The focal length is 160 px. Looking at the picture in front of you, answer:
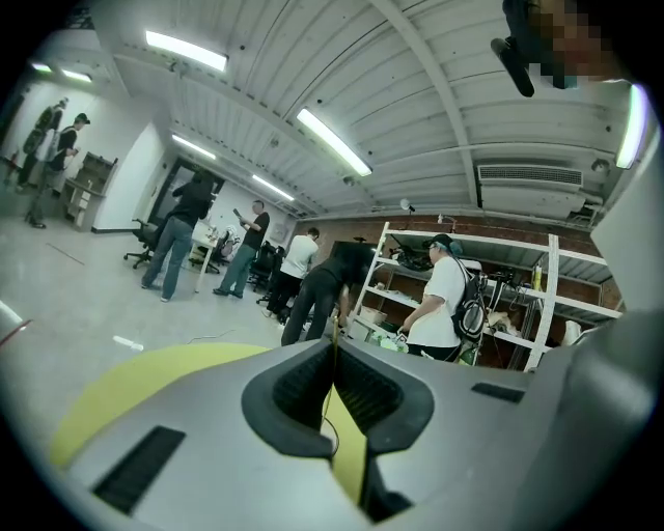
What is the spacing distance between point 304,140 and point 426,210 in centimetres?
255.9

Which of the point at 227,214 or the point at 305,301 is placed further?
the point at 227,214

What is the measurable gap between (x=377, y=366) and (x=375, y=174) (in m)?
3.260

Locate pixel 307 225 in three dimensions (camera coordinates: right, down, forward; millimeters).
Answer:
(-815, -1324, 5392)

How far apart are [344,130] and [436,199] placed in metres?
2.097

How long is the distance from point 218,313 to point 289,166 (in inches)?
133.49

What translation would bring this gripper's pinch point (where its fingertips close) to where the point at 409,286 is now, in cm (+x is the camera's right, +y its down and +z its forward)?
(124.8, 32.6, 224.3)

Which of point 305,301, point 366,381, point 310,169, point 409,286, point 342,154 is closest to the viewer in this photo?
point 366,381

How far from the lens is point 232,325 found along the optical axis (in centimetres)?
170.4

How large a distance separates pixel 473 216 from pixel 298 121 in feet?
10.593

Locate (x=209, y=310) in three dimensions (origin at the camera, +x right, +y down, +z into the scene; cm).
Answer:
(-160.3, 62.6, 172.3)

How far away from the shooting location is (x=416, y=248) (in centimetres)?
239.7

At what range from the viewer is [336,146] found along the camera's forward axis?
72.27 inches

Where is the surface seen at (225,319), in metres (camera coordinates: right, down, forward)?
(-1.347, 0.729, 1.733)

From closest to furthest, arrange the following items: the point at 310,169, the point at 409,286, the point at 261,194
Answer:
the point at 409,286 < the point at 310,169 < the point at 261,194

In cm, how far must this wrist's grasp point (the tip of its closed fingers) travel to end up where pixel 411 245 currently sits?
262.9

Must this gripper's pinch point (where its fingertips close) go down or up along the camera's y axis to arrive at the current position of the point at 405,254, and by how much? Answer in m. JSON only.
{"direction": "up", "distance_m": 0.167}

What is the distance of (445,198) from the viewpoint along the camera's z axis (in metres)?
2.440

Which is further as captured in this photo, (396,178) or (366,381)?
(396,178)

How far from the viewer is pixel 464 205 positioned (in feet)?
6.817

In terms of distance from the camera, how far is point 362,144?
6.876 ft

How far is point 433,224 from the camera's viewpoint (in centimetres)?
252.1

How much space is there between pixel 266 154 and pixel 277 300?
3230 mm

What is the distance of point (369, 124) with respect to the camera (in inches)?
66.73

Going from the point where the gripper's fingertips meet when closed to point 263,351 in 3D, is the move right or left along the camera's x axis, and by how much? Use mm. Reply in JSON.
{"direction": "left", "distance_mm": 201}

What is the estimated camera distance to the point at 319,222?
5.254 meters

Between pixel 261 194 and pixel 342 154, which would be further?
pixel 261 194
